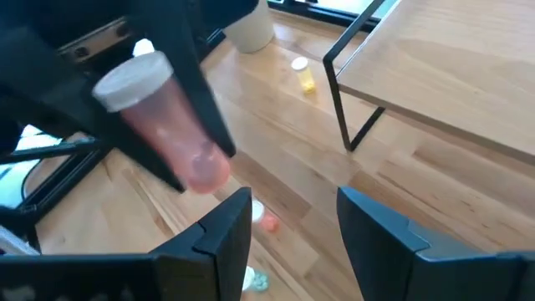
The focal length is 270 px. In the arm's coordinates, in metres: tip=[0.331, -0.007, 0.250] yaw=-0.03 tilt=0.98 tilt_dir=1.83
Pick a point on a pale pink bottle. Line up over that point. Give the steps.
Pale pink bottle: pixel (138, 91)
Where the gripper would land: (371, 278)
Gap right in the picture: about -0.046 m
Gap up in the picture: about 0.031 m
Picture right, in the arm's axes = (cos(yaw), sin(yaw)) = (cos(-0.03), sin(-0.03)) = (1.000, -0.030)
Picture up, in the arm's axes = (-sin(yaw), cos(yaw)) = (0.030, 1.000)
Move = gap right * picture right + gap up * picture up = -0.046 * (1.000, -0.030) + 0.031 * (0.030, 1.000) = (-0.045, 0.032) m
New position = tip + move = (0.331, -0.007) + (-0.045, 0.032) = (0.286, 0.025) m
Distance to move = sqrt((-0.045)^2 + 0.032^2) = 0.055 m
Lined up before the move (within 0.02 m)? 0.055 >= 0.02, so no
